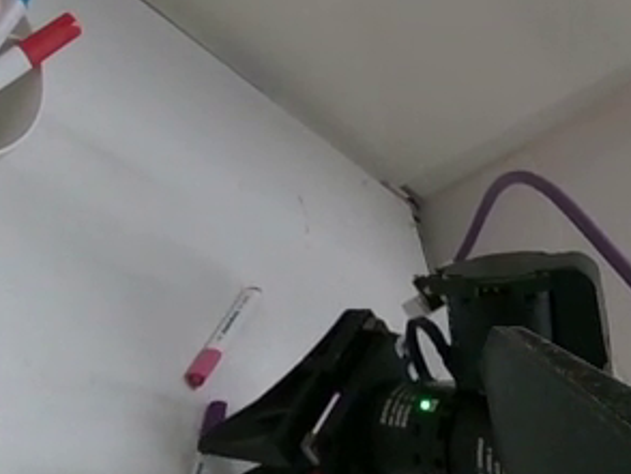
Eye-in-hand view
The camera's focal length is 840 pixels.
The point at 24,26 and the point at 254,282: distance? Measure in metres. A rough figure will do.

0.30 metres

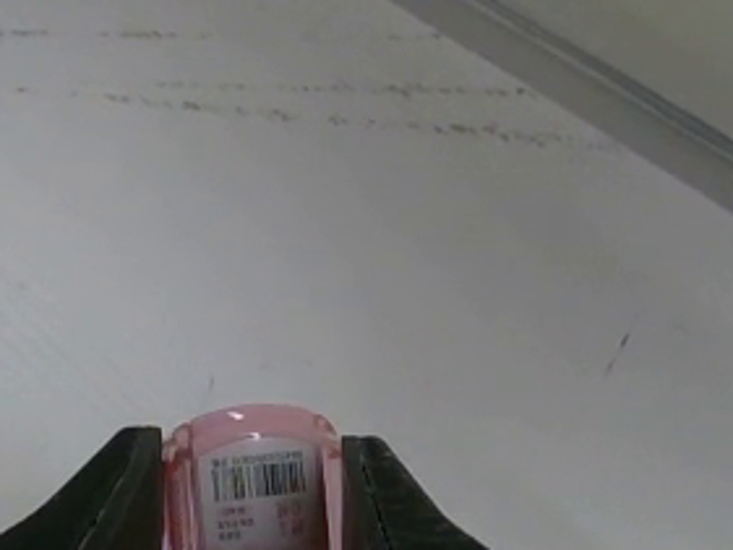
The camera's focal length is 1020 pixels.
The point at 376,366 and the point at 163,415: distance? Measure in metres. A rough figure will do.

0.07 metres

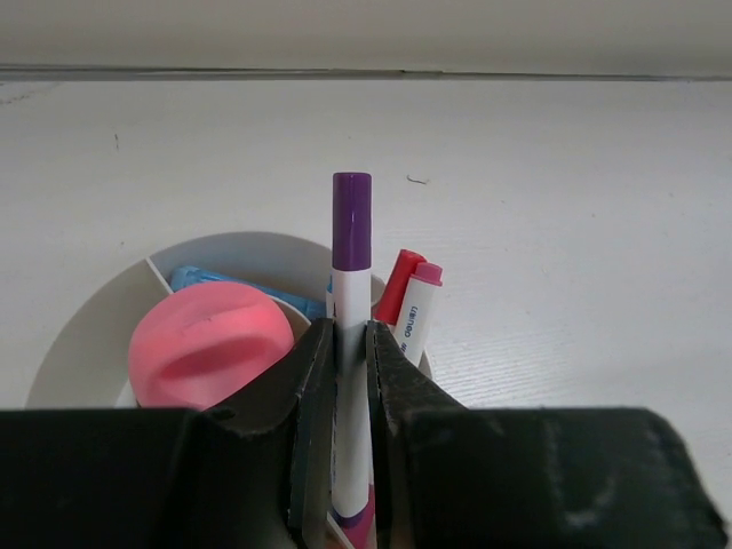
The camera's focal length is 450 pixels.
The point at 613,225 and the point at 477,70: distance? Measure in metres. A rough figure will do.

0.22 metres

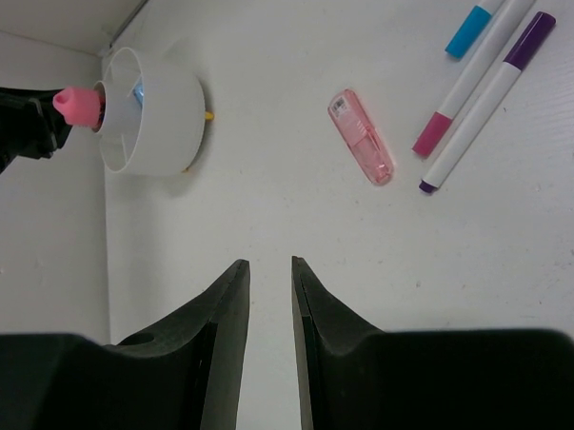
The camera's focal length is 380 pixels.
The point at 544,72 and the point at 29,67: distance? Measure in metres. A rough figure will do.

0.87 metres

